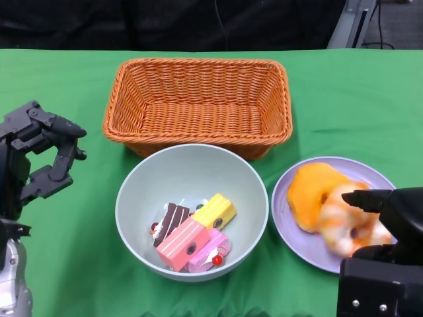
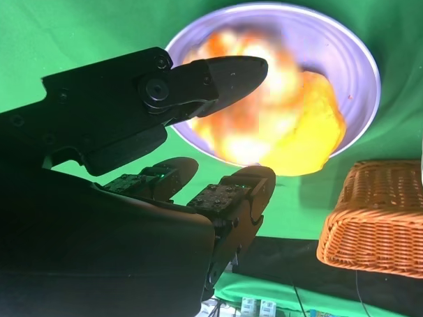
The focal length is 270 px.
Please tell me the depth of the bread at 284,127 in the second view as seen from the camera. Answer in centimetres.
19.2
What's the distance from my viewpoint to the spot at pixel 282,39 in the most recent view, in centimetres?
20.0
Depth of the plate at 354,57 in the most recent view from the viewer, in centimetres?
19.7
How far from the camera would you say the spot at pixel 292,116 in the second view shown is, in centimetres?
18.9
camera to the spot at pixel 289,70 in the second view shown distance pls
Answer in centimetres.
18.5
